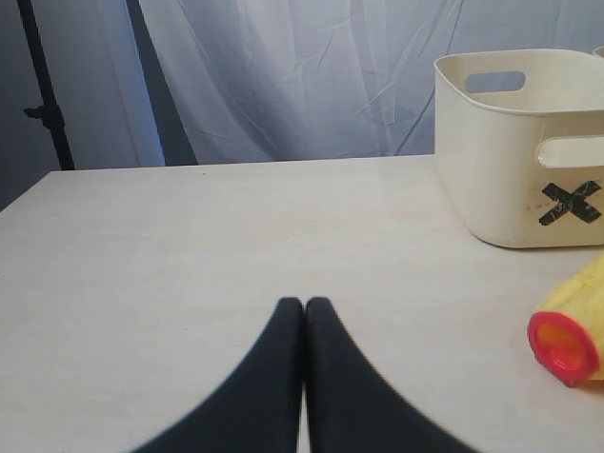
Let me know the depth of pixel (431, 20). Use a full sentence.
Measured from the camera, pixel (431, 20) is 0.709 m away.
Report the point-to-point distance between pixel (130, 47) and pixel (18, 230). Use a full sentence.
From pixel (130, 47) to pixel (18, 230) it is 0.501 m.
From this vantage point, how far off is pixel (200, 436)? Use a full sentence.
The camera depth at pixel (200, 436) is 0.063 m.
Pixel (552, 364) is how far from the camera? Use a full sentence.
The depth of pixel (552, 364) is 0.338 m.
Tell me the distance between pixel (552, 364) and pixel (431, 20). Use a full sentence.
Between pixel (552, 364) and pixel (431, 20), the distance is 0.555 m.
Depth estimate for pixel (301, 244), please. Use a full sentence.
From where the picture was taken, pixel (301, 244) is about 0.499 m away.
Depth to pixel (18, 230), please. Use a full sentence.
The camera is separated from pixel (18, 230) by 0.566 m.
